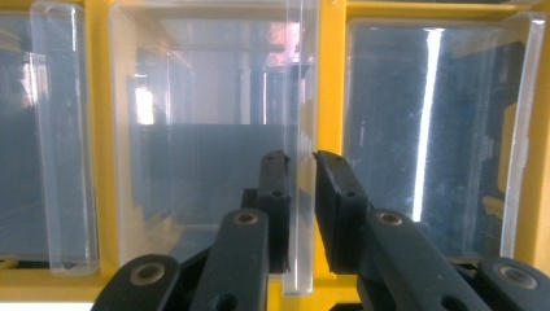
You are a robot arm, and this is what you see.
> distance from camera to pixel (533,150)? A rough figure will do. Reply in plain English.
Pixel (533,150) lies at roughly 0.12 m from the camera.
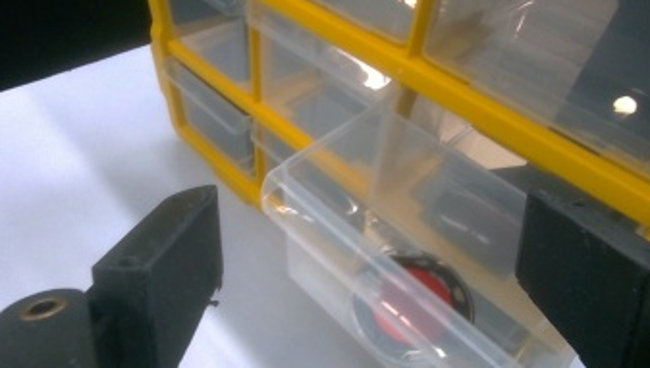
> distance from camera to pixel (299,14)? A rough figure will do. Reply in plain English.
Pixel (299,14) lies at roughly 0.23 m from the camera.
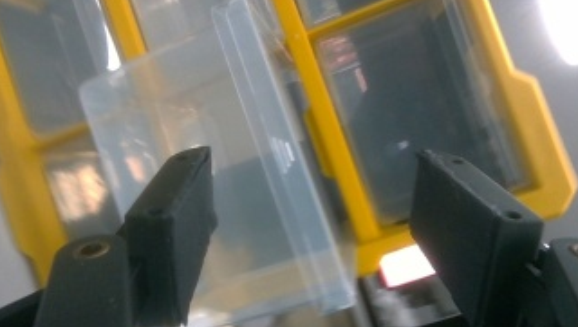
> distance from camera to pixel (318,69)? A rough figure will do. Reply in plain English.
Pixel (318,69) lies at roughly 0.22 m from the camera.
